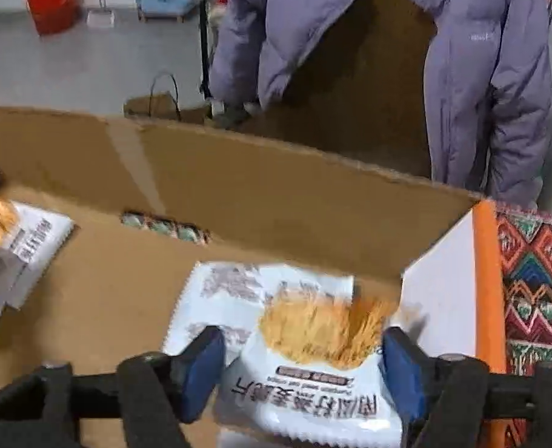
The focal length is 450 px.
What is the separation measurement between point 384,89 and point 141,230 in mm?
708

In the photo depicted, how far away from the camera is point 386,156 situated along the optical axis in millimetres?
911

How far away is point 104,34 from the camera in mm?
2241

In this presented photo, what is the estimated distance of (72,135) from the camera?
234 mm

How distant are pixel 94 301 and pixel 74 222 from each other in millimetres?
61

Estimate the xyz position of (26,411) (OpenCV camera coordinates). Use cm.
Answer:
(-5.1, 3.7, 7.5)

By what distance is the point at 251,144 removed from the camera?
8.12 inches

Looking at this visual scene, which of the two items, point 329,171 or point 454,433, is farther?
point 329,171

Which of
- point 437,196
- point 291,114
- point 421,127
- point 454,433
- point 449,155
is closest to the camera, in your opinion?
point 454,433

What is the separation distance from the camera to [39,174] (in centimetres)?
26.2

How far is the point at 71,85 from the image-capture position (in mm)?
1861

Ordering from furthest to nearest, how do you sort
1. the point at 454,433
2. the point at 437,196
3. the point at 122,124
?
the point at 122,124 > the point at 437,196 > the point at 454,433

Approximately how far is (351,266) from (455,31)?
626mm

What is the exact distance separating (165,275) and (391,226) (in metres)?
0.119

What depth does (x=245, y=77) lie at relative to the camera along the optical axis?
1026mm

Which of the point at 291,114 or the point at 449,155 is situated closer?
the point at 449,155

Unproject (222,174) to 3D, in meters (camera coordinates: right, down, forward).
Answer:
(-0.027, -0.025, 0.222)

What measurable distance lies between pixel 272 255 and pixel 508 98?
0.691m

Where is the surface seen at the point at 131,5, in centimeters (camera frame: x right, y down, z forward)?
(-86.3, -127.7, 233.5)

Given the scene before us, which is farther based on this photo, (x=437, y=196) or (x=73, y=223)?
(x=73, y=223)

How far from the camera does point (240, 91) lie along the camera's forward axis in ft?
3.489

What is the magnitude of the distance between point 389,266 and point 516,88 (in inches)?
26.23

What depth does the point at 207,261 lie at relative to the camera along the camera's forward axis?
0.792 ft
